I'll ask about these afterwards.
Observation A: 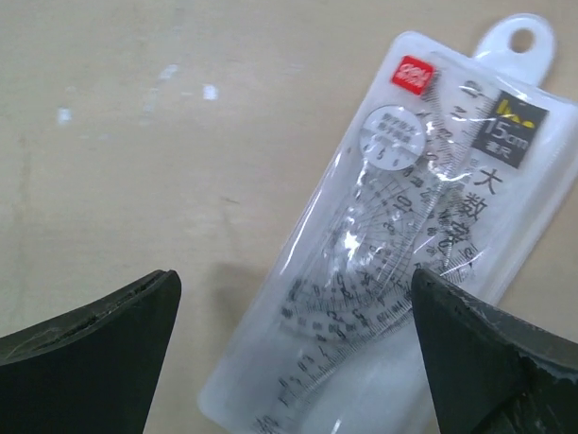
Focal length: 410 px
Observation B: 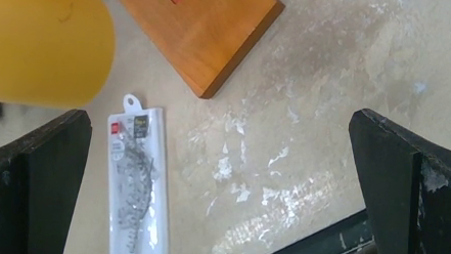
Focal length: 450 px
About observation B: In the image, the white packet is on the left.
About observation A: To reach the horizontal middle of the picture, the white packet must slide left.
